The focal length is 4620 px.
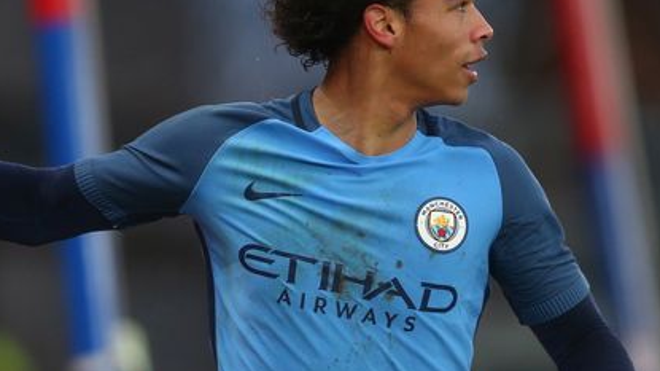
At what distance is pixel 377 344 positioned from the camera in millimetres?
8861

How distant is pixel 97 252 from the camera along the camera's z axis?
15018 millimetres

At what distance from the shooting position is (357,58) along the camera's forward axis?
30.3 ft

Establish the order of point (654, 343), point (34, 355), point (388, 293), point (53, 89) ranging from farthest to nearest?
point (34, 355) → point (654, 343) → point (53, 89) → point (388, 293)

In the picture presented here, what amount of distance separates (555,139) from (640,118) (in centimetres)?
78

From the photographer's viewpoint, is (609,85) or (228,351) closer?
(228,351)

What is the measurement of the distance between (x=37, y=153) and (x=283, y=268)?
2772cm

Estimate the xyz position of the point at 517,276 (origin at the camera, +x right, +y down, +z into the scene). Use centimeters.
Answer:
(37, 18, 904)

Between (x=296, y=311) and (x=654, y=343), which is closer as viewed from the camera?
(x=296, y=311)

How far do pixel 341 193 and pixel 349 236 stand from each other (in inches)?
4.3

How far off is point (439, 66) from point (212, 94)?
98.0 feet

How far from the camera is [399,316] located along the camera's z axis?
8877 mm

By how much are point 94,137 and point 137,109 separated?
23.1 meters

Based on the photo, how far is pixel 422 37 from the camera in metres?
9.09

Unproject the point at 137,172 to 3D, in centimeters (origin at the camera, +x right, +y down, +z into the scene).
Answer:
(-37, -2, 897)

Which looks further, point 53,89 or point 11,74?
point 11,74

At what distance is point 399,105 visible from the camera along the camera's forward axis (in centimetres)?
913

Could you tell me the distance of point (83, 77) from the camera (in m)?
15.1

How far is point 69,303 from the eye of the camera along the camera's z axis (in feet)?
49.4

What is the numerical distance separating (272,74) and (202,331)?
304 centimetres

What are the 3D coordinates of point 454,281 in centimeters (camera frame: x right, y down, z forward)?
(24, 18, 890)

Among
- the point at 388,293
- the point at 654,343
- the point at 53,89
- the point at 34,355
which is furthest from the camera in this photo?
the point at 34,355

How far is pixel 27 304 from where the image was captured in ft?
121
